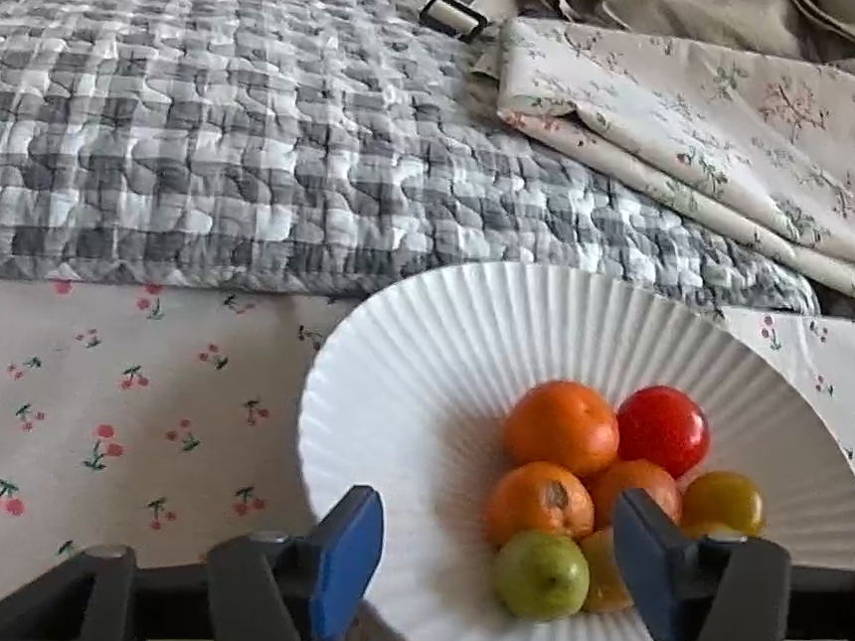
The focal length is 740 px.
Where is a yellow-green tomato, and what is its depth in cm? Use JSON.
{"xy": [724, 502], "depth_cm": 25.4}
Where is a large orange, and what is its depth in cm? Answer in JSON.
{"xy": [560, 426], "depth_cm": 26.1}
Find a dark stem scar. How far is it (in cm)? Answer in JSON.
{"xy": [558, 493], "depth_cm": 23.8}
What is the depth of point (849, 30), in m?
0.575
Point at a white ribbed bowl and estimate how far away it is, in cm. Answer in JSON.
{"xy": [401, 357], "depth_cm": 27.6}
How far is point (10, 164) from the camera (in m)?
0.273
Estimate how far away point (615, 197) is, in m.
0.398
